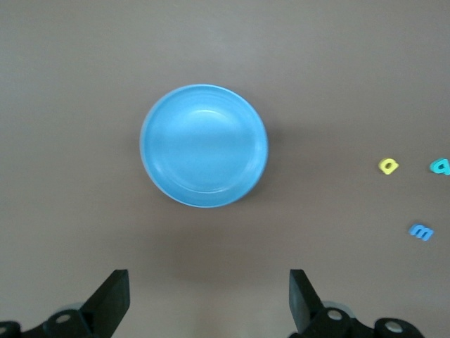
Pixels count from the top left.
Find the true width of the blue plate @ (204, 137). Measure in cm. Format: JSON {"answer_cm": 19.7}
